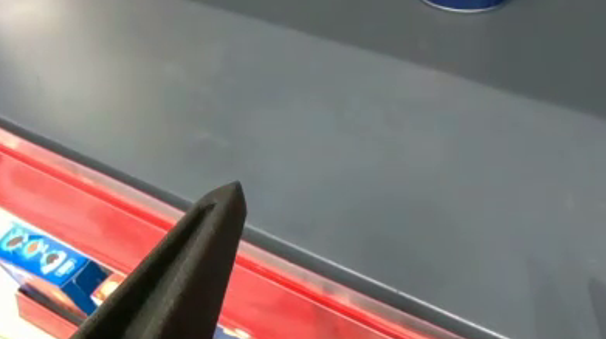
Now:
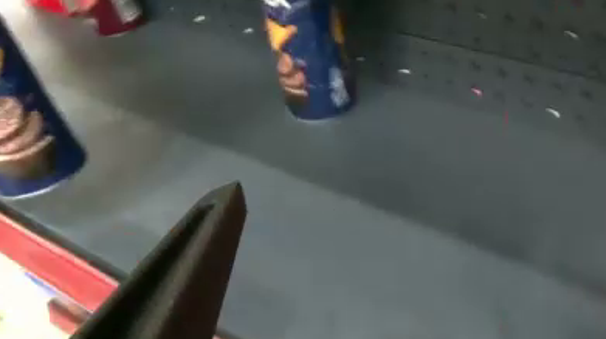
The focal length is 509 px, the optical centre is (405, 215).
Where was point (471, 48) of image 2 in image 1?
out of view
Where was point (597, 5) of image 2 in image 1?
out of view
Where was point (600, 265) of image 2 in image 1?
out of view
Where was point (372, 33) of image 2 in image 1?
out of view
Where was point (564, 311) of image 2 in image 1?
out of view
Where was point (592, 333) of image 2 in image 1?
out of view
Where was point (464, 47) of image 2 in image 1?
out of view
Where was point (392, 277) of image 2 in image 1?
out of view
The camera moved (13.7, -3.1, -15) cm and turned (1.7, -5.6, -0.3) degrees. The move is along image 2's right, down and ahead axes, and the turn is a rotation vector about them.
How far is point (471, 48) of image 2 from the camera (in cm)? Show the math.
In image 1: out of view, so can't triangulate
Depth ≈ 46.5 cm
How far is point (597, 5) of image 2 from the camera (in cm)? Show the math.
In image 1: out of view, so can't triangulate
Depth ≈ 38.9 cm
